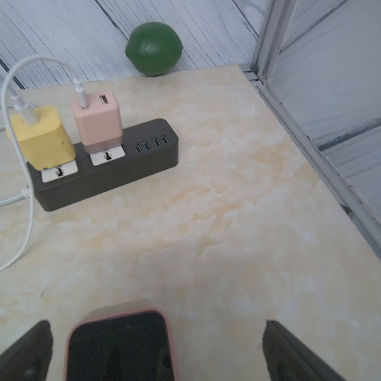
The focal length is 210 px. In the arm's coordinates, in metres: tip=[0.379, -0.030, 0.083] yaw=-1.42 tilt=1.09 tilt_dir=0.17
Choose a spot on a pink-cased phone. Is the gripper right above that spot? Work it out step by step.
Pink-cased phone: pixel (118, 346)
Going straight down, the gripper lands at: (163, 338)
Error right in the picture: about -0.031 m
Error up in the picture: about -0.005 m
Picture right, in the arm's axes = (cos(yaw), sin(yaw)) = (cos(-1.42), sin(-1.42)) = (0.150, -0.989)
Picture up, in the arm's axes = (-sin(yaw), cos(yaw)) = (0.989, 0.150)
Move = error right * picture right + error up * picture up = -0.031 * (0.150, -0.989) + (-0.005) * (0.989, 0.150) = (-0.010, 0.030) m
Goal = tip + move = (0.379, -0.030) + (-0.010, 0.030) = (0.369, 0.000) m
Distance to move = sqrt((-0.010)^2 + 0.030^2) = 0.032 m
Lined up (within 0.02 m)? 0.032 >= 0.02, so no
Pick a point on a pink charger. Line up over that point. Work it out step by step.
Pink charger: pixel (96, 123)
Going straight down, the gripper lands at: (163, 338)
Error right in the picture: about -0.058 m
Error up in the picture: about 0.144 m
Picture right, in the arm's axes = (cos(yaw), sin(yaw)) = (cos(-1.42), sin(-1.42)) = (0.150, -0.989)
Picture up, in the arm's axes = (-sin(yaw), cos(yaw)) = (0.989, 0.150)
Move = error right * picture right + error up * picture up = -0.058 * (0.150, -0.989) + 0.144 * (0.989, 0.150) = (0.134, 0.079) m
Goal = tip + move = (0.379, -0.030) + (0.134, 0.079) = (0.513, 0.049) m
Distance to move = sqrt(0.134^2 + 0.079^2) = 0.156 m
Already lined up (within 0.02 m)? 0.156 >= 0.02, so no
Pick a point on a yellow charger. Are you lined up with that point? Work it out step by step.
Yellow charger: pixel (41, 138)
Going straight down, the gripper lands at: (163, 338)
Error right in the picture: about -0.095 m
Error up in the picture: about 0.119 m
Picture right, in the arm's axes = (cos(yaw), sin(yaw)) = (cos(-1.42), sin(-1.42)) = (0.150, -0.989)
Picture up, in the arm's axes = (-sin(yaw), cos(yaw)) = (0.989, 0.150)
Move = error right * picture right + error up * picture up = -0.095 * (0.150, -0.989) + 0.119 * (0.989, 0.150) = (0.103, 0.112) m
Goal = tip + move = (0.379, -0.030) + (0.103, 0.112) = (0.482, 0.082) m
Distance to move = sqrt(0.103^2 + 0.112^2) = 0.152 m
Lined up (within 0.02 m)? 0.152 >= 0.02, so no
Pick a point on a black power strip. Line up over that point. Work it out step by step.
Black power strip: pixel (121, 165)
Going straight down, the gripper lands at: (163, 338)
Error right in the picture: about -0.041 m
Error up in the picture: about 0.133 m
Picture right, in the arm's axes = (cos(yaw), sin(yaw)) = (cos(-1.42), sin(-1.42)) = (0.150, -0.989)
Picture up, in the arm's axes = (-sin(yaw), cos(yaw)) = (0.989, 0.150)
Move = error right * picture right + error up * picture up = -0.041 * (0.150, -0.989) + 0.133 * (0.989, 0.150) = (0.125, 0.060) m
Goal = tip + move = (0.379, -0.030) + (0.125, 0.060) = (0.504, 0.030) m
Distance to move = sqrt(0.125^2 + 0.060^2) = 0.139 m
Already lined up (within 0.02 m)? 0.139 >= 0.02, so no
